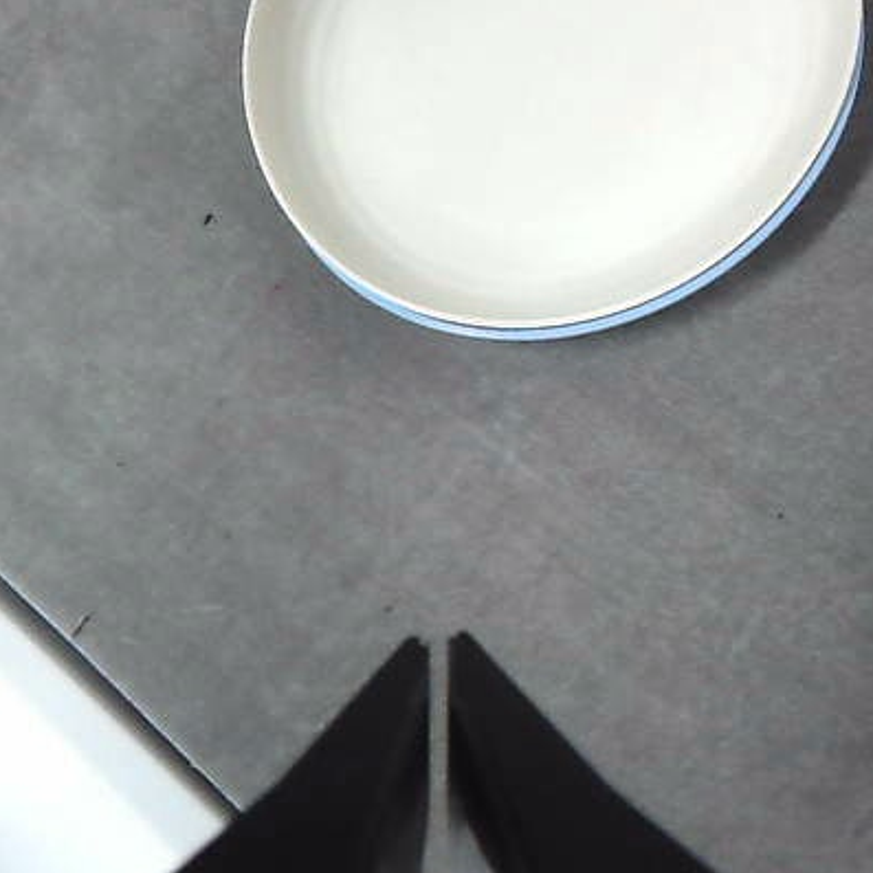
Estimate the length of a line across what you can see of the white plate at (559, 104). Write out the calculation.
Actual span ≈ 19.7 cm
Edges: (247, 123), (847, 123)
Span in the image = 847 - 247 = 600 px
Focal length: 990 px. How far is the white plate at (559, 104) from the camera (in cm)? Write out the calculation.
Distance from the camera = focal length * actual span / span in the image = 990 * 19.7 / 600 = 32.5 cm
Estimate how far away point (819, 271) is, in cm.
31.5
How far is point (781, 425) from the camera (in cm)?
30.6
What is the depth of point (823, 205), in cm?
32.0
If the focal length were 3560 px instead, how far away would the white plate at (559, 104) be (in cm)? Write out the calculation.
Distance from the camera = focal length * actual span / span in the image = 3560 * 19.7 / 600 = 116.9 cm
